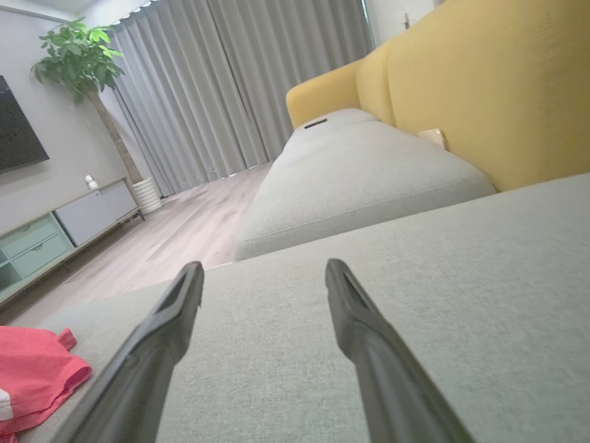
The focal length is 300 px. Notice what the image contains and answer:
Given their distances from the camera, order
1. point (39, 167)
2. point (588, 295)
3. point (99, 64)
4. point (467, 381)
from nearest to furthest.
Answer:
1. point (467, 381)
2. point (588, 295)
3. point (39, 167)
4. point (99, 64)

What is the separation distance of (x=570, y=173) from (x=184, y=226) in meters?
2.246

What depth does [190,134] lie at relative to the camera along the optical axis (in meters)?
3.850

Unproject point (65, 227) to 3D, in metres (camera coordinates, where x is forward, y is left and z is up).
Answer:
(2.121, 1.748, -0.037)

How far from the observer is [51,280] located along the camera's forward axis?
2185 mm

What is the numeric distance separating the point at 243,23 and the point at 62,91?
2028 millimetres

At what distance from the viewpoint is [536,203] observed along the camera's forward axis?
37.2 cm

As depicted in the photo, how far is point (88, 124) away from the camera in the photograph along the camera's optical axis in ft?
10.259

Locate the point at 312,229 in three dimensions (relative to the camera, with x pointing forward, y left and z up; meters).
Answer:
(0.645, -0.036, -0.018)

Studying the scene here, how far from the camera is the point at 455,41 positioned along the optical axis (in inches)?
28.20

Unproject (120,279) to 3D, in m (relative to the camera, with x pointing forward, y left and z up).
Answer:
(1.684, 1.038, -0.344)

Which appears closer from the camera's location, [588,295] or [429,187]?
[588,295]

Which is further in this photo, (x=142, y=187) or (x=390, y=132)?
(x=142, y=187)

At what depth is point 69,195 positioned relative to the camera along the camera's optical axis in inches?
104.93

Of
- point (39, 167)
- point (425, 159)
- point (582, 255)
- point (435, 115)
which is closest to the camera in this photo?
point (582, 255)

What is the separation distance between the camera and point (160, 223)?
2.703m

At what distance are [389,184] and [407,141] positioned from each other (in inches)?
13.39

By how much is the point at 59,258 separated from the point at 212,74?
263.8cm

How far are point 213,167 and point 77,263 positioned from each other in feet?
6.851

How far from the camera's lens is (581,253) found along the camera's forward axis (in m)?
0.269

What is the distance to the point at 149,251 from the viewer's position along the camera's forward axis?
6.560 feet

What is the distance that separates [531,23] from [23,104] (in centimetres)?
343.0

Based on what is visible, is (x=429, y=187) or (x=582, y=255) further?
(x=429, y=187)
